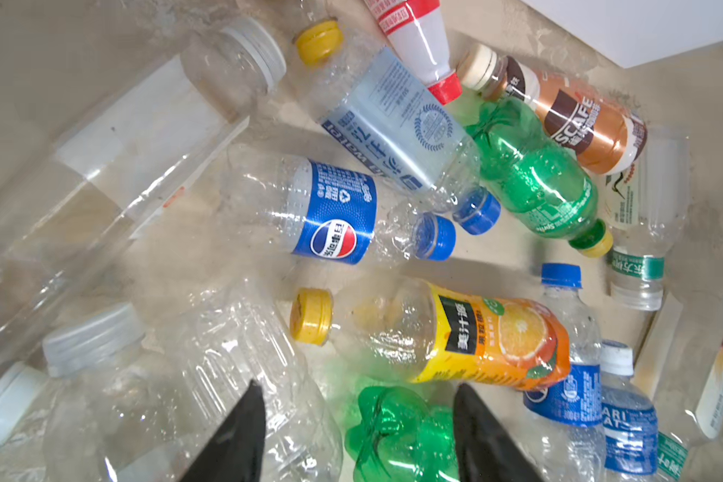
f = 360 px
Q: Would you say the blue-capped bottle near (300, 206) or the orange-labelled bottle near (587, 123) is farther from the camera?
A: orange-labelled bottle
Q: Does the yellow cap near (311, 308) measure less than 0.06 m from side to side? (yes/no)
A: yes
